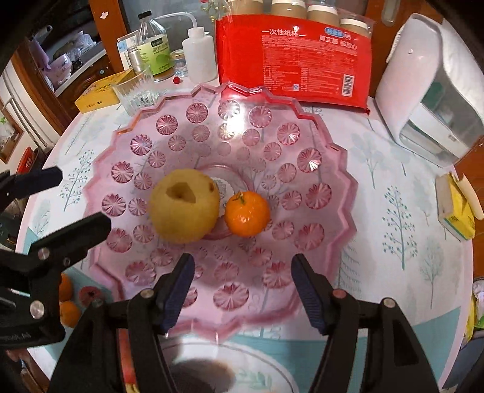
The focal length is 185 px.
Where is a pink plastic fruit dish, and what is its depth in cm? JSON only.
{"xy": [318, 157], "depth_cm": 18.0}
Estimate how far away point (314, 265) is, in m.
0.130
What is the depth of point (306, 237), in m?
0.156
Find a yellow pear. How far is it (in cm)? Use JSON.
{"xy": [185, 209], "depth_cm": 15.5}
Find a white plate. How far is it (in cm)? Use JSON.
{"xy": [230, 363], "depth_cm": 14.6}
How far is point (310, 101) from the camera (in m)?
0.263
